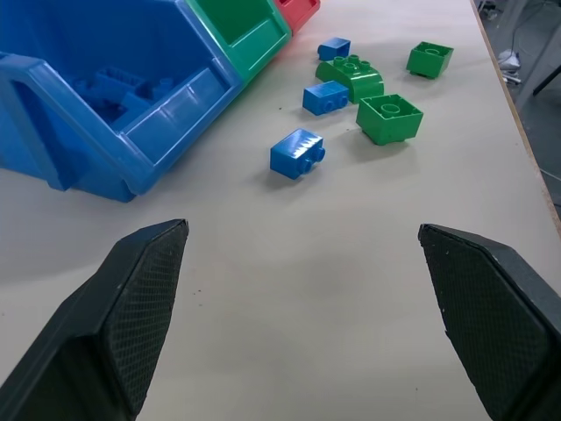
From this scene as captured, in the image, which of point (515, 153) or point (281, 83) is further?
point (281, 83)

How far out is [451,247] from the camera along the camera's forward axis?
86 millimetres

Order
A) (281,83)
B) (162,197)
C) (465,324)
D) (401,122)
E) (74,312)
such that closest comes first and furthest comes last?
1. (74,312)
2. (465,324)
3. (162,197)
4. (401,122)
5. (281,83)

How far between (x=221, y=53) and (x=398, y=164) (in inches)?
5.52

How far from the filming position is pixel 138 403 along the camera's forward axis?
67 millimetres

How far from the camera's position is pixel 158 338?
0.254 feet

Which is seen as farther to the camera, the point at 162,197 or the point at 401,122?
the point at 401,122

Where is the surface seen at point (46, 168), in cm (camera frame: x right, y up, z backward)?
(-12.4, 2.3, -18.1)

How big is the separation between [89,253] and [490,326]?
163 mm

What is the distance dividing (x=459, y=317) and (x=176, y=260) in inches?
2.86

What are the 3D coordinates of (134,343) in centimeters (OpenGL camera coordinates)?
(-2.8, -2.5, -6.6)

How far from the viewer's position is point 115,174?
174mm

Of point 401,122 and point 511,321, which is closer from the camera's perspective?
point 511,321

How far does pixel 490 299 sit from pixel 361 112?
0.665ft

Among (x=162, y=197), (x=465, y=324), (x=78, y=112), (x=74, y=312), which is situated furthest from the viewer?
(x=162, y=197)

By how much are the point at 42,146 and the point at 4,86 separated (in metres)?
0.03

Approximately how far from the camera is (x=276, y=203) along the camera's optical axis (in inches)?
7.76

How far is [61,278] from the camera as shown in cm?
15.3

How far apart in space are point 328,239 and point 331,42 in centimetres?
26.3

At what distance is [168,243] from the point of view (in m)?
0.09

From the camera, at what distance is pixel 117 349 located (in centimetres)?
6.0

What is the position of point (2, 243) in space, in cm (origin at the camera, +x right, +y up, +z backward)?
(-13.6, -1.5, -16.6)

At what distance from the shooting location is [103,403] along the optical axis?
60mm
